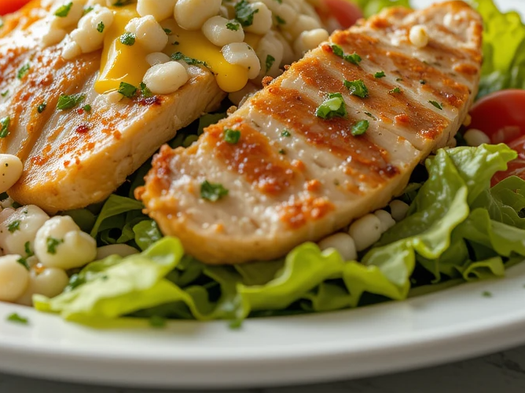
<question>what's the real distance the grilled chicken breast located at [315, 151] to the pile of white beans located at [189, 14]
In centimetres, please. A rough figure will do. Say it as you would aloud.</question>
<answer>seven centimetres</answer>
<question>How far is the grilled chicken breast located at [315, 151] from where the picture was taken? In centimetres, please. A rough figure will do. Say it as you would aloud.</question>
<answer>forty-six centimetres</answer>
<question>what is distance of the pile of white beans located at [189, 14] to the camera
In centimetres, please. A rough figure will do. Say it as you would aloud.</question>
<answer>forty-nine centimetres</answer>
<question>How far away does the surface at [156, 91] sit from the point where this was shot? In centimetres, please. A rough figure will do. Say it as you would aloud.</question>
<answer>forty-eight centimetres</answer>
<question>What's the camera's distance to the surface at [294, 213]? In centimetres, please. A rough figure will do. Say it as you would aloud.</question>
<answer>forty-three centimetres</answer>
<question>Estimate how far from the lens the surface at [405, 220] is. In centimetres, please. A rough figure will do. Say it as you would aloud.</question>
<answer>forty-six centimetres</answer>
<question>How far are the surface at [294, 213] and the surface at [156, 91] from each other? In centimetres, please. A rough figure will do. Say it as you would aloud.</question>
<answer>seven centimetres</answer>
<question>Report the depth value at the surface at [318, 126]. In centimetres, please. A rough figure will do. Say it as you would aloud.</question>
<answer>forty-seven centimetres</answer>
